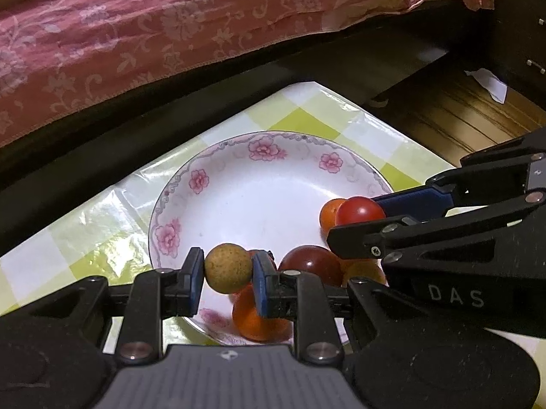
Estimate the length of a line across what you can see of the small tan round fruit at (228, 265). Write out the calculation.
Physical span ≈ 2.5 cm
Endpoints: (228, 243), (228, 294)
Apparent span = 294 - 243 = 51 px
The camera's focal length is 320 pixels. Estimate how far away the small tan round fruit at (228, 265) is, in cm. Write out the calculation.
Distance = focal length × physical span / apparent span = 320 × 2.5 / 51 = 15.7 cm
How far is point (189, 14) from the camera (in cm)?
25.7
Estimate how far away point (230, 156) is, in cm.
26.7
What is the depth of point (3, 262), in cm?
21.8
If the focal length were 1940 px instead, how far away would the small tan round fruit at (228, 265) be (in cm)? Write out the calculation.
Distance = focal length × physical span / apparent span = 1940 × 2.5 / 51 = 95.1 cm
